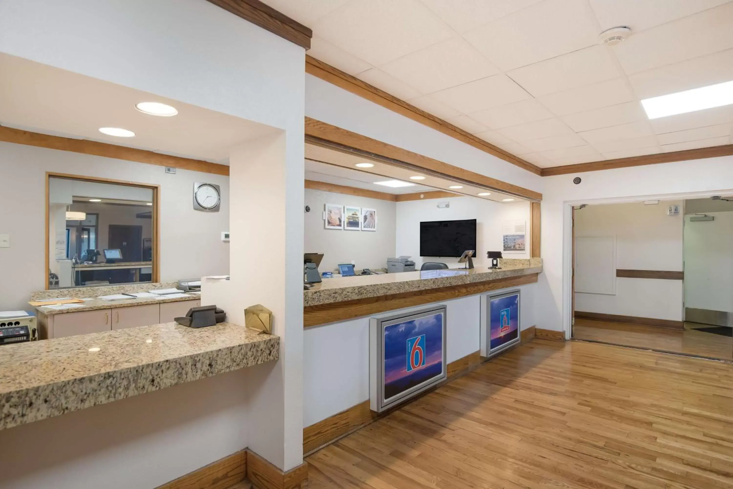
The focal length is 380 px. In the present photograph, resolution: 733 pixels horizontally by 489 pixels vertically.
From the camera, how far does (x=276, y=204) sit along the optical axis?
2.10m

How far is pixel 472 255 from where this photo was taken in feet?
21.9

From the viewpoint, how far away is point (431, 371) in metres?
3.46

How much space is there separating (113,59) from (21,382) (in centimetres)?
123

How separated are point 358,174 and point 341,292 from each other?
11.4 ft

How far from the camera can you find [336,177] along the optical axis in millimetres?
6258

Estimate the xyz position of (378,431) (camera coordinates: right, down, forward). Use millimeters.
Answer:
(89, 1401, 2840)

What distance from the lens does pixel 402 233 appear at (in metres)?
8.24

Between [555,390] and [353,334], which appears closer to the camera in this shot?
[353,334]

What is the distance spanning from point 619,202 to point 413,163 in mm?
3875

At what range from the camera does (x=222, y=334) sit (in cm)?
207

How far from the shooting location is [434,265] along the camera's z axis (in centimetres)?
682

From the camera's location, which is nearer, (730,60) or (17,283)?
(730,60)

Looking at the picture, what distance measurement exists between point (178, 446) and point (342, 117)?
226 centimetres

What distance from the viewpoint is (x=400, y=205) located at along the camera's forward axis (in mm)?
8258

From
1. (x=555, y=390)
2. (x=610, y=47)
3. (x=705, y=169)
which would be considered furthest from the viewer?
(x=705, y=169)

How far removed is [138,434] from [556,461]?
2467 mm

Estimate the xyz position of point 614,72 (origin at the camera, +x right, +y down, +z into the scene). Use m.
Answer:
(1.76, -1.22, 2.69)

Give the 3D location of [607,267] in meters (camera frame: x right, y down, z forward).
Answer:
(4.55, 0.44, 7.16)

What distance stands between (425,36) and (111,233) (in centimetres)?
411

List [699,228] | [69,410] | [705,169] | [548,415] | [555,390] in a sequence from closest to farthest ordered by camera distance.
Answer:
[69,410]
[548,415]
[555,390]
[705,169]
[699,228]

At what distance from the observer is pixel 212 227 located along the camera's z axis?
5.11m

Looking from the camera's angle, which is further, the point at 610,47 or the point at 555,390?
the point at 555,390
